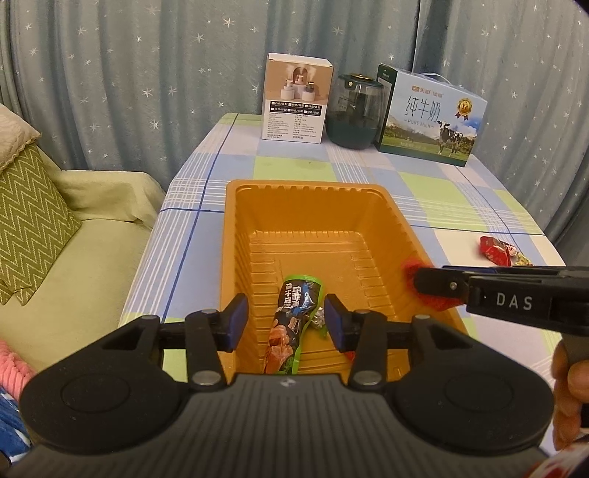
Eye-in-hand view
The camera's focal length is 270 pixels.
Query: camera-to-surface at [369, 120] minus camera-to-surface at [480, 259]? Reply in plain English.
Result: Behind the surface at [480, 259], at a greater camera distance, sits the surface at [369, 120], by 0.181 meters.
Query: Tell me how far it is between the surface at [480, 259] and the surface at [80, 145]. Reply in plain English.
Result: distance from the surface at [480, 259] to the surface at [80, 145] is roughly 1.260 meters
Query: The surface at [139, 68] or the surface at [395, 99], farther from camera? Reply in plain English.
Result: For the surface at [139, 68] versus the surface at [395, 99], the deeper object is the surface at [139, 68].
Query: The surface at [508, 136] — depth? Reply in plain English.
Result: The scene depth at the surface at [508, 136] is 0.733 meters.
Query: What is the Euclidean distance between the surface at [508, 136] and the surface at [397, 309]? Reply in plain English.
Result: The surface at [508, 136] and the surface at [397, 309] sit about 0.948 meters from each other.
Query: What's farther from the viewpoint: the surface at [80, 145] or the surface at [397, 309]? Reply in plain English.
Result: Depth comparison of the surface at [80, 145] and the surface at [397, 309]: the farther is the surface at [80, 145].
Query: Find the distance between the surface at [139, 68] and the surface at [369, 120]. Reply in plain English.
Result: The distance of the surface at [139, 68] from the surface at [369, 120] is about 0.670 meters.
